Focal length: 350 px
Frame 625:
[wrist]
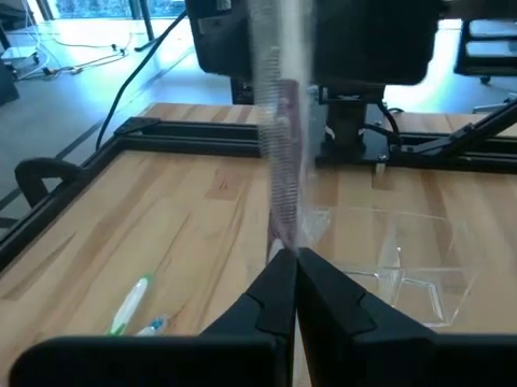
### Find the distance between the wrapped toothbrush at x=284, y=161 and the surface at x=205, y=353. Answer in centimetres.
about 7.4 cm

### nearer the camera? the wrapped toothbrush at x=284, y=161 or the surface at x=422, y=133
the wrapped toothbrush at x=284, y=161

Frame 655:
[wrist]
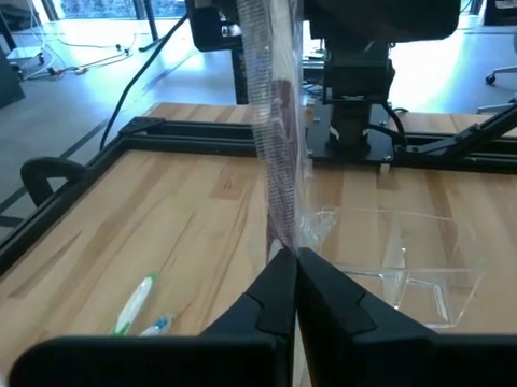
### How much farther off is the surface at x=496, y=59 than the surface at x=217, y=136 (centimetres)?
about 245.9 cm

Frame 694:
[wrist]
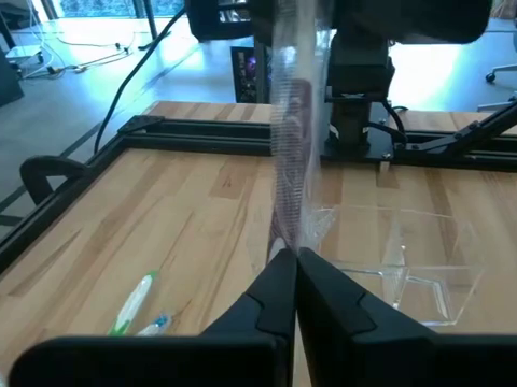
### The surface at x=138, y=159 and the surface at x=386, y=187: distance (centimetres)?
about 37.5 cm

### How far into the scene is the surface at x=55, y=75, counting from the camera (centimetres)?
about 357.5 cm

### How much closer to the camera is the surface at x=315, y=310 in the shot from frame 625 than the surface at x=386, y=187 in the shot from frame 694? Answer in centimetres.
37.8 cm

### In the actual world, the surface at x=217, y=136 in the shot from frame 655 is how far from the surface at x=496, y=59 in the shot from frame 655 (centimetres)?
about 346.6 cm

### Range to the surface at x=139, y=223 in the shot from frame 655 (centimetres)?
about 43.7 cm

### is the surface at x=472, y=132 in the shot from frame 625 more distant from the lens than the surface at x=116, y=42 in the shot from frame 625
nope

